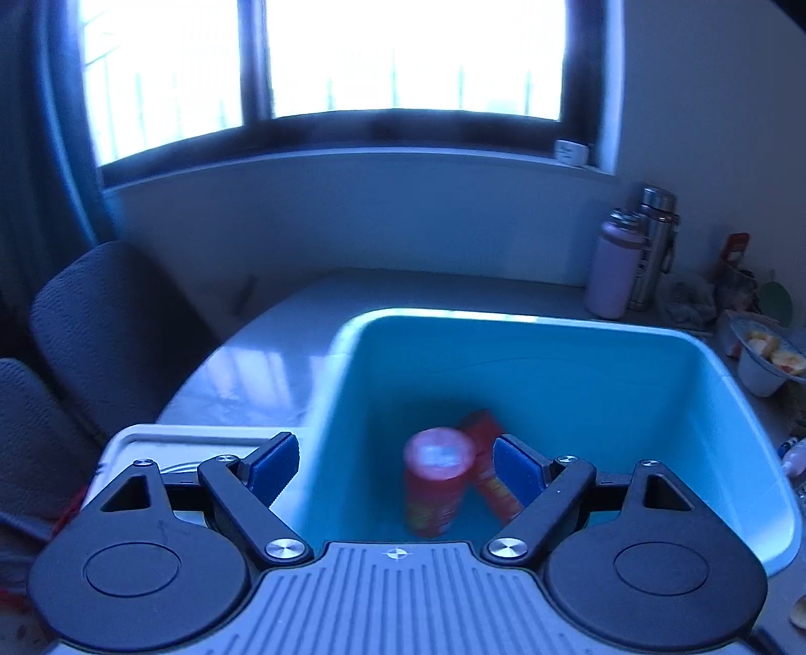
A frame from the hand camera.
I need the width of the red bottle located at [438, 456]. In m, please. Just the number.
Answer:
0.048
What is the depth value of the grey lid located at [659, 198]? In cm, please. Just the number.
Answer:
51.9
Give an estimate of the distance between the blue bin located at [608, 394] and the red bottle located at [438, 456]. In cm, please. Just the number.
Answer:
16.9
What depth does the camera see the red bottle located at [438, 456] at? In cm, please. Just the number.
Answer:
28.0
